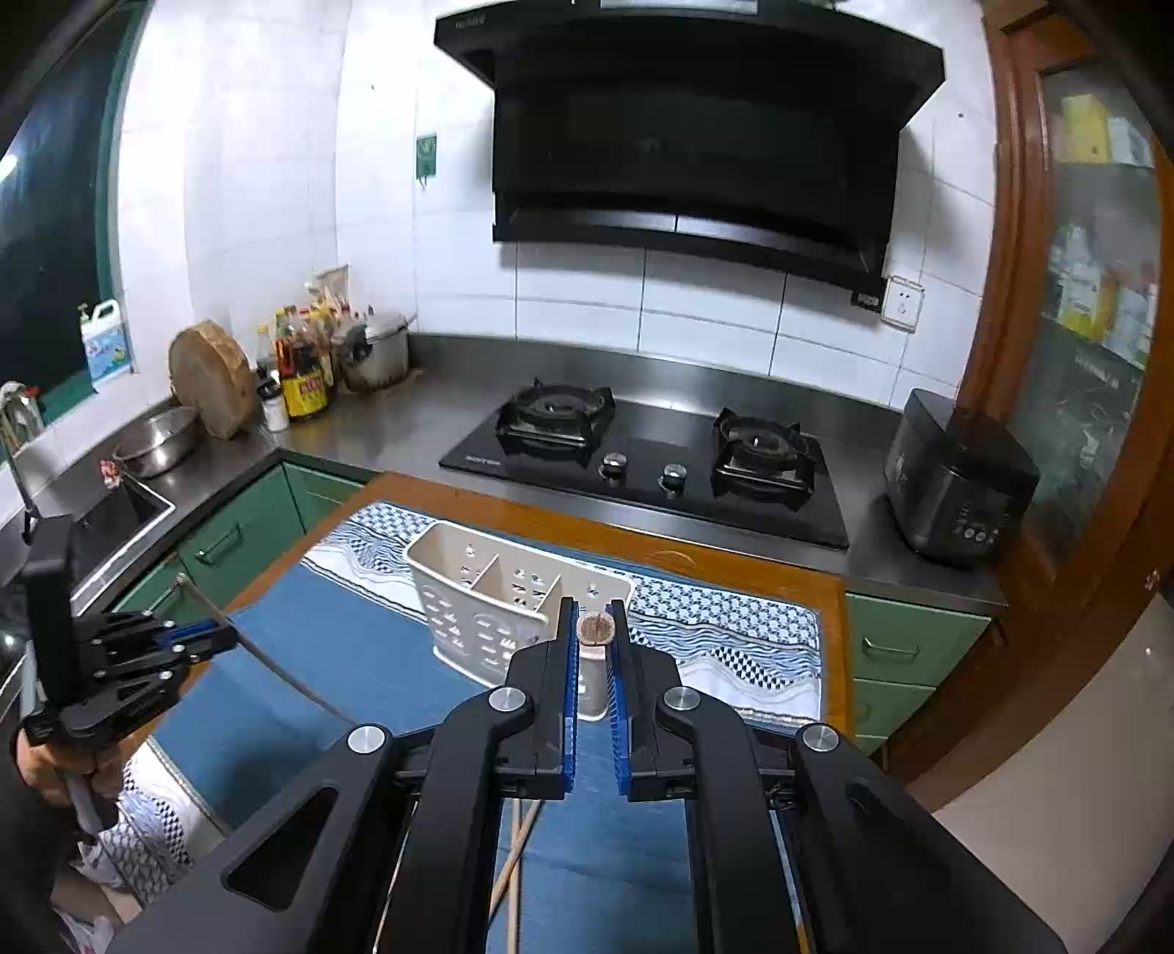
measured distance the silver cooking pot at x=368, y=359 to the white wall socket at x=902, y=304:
52.2 in
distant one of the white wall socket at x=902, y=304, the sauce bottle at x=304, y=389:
the sauce bottle
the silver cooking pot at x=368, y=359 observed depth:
41.2 in
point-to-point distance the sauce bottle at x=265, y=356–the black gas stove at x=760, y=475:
47.7 in
